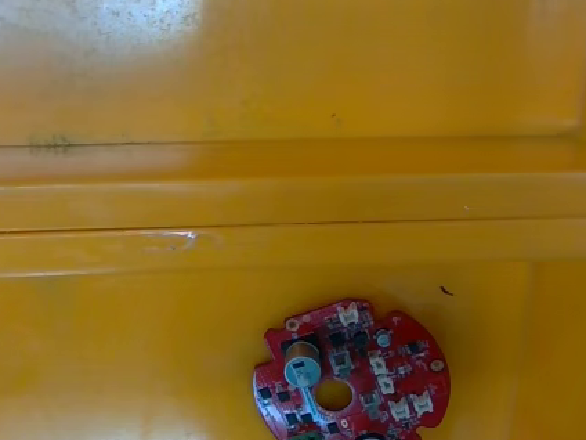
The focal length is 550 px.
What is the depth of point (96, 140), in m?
0.227
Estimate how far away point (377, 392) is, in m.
0.255
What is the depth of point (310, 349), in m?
0.247
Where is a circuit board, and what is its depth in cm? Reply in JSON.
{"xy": [393, 377], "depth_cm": 25.2}
